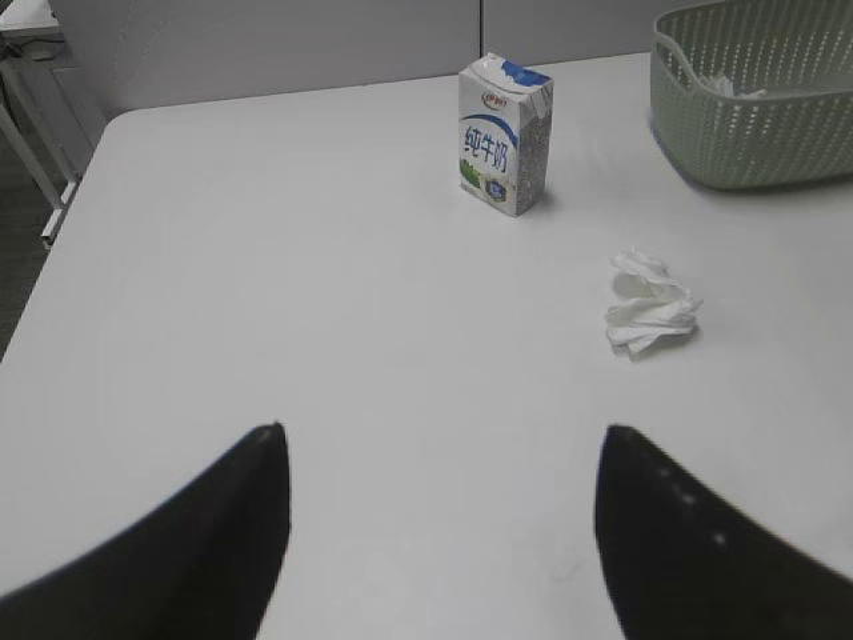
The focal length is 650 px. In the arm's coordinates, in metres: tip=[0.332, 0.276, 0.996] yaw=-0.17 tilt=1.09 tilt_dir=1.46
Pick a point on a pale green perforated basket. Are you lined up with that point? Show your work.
Pale green perforated basket: pixel (760, 120)
Going straight down, the gripper lands: below the image
Offset right in the image ≈ 0.209 m
Offset up in the image ≈ 0.340 m
Image right, in the arm's axes = (cos(yaw), sin(yaw)) = (cos(-0.17), sin(-0.17)) = (0.986, -0.169)
Image up, in the arm's axes = (-sin(yaw), cos(yaw)) = (0.169, 0.986)
Move = offset right × image right + offset up × image up = 0.209 × (0.986, -0.169) + 0.340 × (0.169, 0.986) = (0.264, 0.300) m
Target = tip + move = (0.332, 0.276) + (0.264, 0.300) = (0.596, 0.576) m
Length of the move = √(0.264² + 0.300²) = 0.400 m
Lined up (within 0.02 m)? 0.400 ≥ 0.02, so no
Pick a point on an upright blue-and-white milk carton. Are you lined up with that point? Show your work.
Upright blue-and-white milk carton: pixel (504, 135)
Going straight down, the gripper lands: below the image
Offset right in the image ≈ 0.033 m
Offset up in the image ≈ 0.339 m
Image right, in the arm's axes = (cos(yaw), sin(yaw)) = (cos(-0.17), sin(-0.17)) = (0.986, -0.169)
Image up, in the arm's axes = (-sin(yaw), cos(yaw)) = (0.169, 0.986)
Move = offset right × image right + offset up × image up = 0.033 × (0.986, -0.169) + 0.339 × (0.169, 0.986) = (0.090, 0.329) m
Target = tip + move = (0.332, 0.276) + (0.090, 0.329) = (0.422, 0.605) m
Length of the move = √(0.090² + 0.329²) = 0.341 m
Lined up (within 0.02 m)? 0.341 ≥ 0.02, so no
